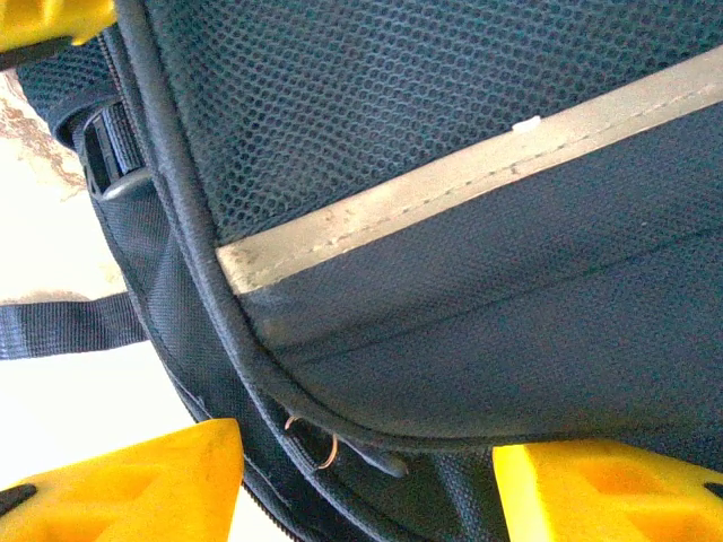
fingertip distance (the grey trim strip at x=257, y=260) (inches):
1.8
